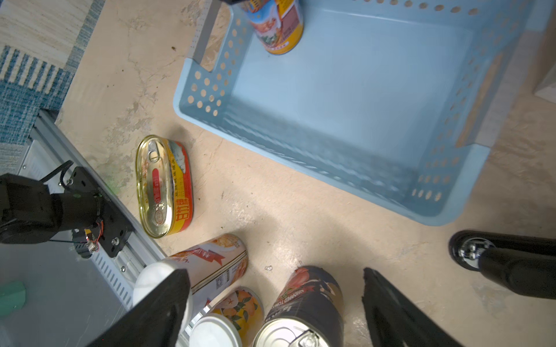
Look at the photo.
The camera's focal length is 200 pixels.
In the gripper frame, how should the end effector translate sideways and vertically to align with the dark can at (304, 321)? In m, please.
right by 0.023, down by 0.083
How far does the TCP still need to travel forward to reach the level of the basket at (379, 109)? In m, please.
0.187
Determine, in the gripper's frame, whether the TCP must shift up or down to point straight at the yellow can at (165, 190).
down
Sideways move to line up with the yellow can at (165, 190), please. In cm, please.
left by 16.8
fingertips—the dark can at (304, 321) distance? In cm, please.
9.1
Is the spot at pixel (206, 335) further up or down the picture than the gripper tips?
Down
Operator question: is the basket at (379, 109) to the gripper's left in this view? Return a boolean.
False
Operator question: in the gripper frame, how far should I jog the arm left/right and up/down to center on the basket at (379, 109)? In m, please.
right by 0.127, up by 0.045
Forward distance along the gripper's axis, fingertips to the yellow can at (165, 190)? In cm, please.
18.8
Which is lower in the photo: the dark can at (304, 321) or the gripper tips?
The dark can at (304, 321)
